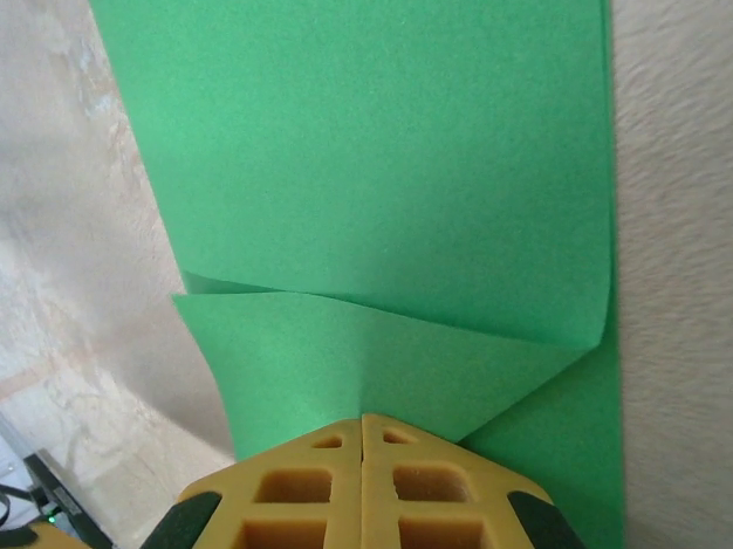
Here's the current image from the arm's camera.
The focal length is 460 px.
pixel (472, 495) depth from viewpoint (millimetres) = 65
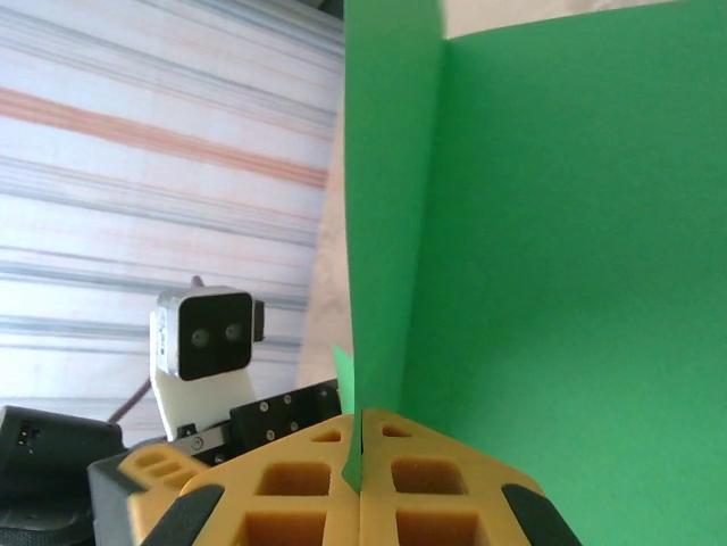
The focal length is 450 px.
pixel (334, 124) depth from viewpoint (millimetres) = 780
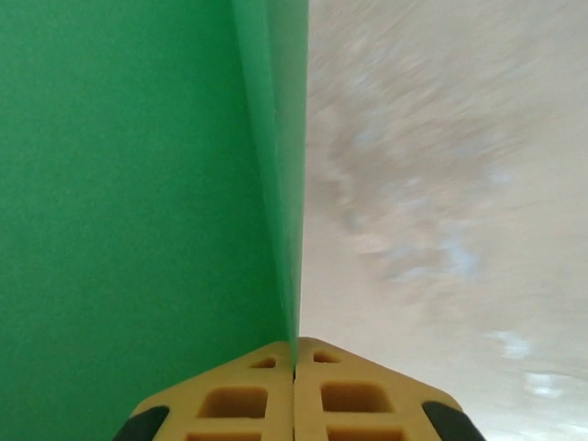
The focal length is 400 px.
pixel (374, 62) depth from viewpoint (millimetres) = 196
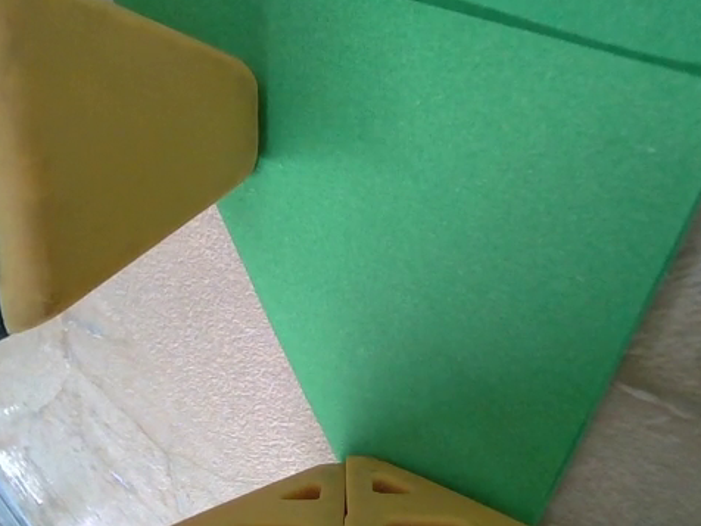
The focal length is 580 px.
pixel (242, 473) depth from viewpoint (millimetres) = 116
